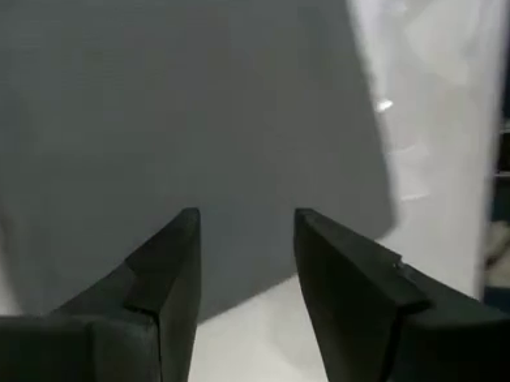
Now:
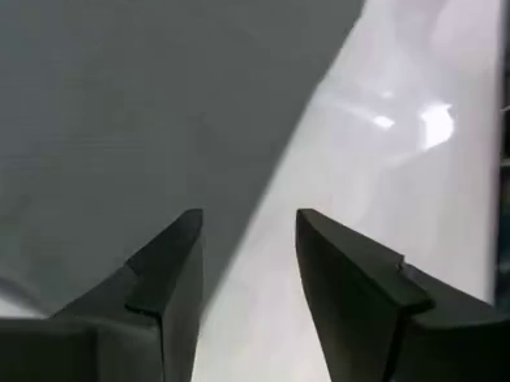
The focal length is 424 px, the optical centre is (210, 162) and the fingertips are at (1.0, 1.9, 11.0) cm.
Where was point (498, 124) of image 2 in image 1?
[494, 143]
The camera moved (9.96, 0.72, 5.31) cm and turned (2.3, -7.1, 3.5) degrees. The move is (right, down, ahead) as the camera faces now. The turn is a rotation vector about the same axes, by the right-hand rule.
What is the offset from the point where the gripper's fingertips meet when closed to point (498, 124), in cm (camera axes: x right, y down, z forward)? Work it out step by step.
Match in image 1: (494, 143)
Lens distortion: small
Without the rotation = (494, 143) rotated by (-2.3, 7.1, -3.5) degrees = (575, 138)
Shift in x = 575 − 498 = 77 px
Pixels from centre = 575 − 210 = 365 px
Depth = (focal length × move right − pixels from centre × move ahead) ÷ shift = (424 × 9.96 − 365 × 5.31) ÷ 77 = (4223.04 − 1938.15) ÷ 77 = 2284.89 ÷ 77 = 29.7 cm
Right of the camera ≈ 20.5 cm
Down from the camera ≈ -2.7 cm
Offset = (right, down, depth) − fingertips = (20.5, -2.7, 29.7) − (1.0, 1.9, 11.0) = (19.5, -4.6, 18.7) cm
If I closed now, would that point be between the fingertips? no
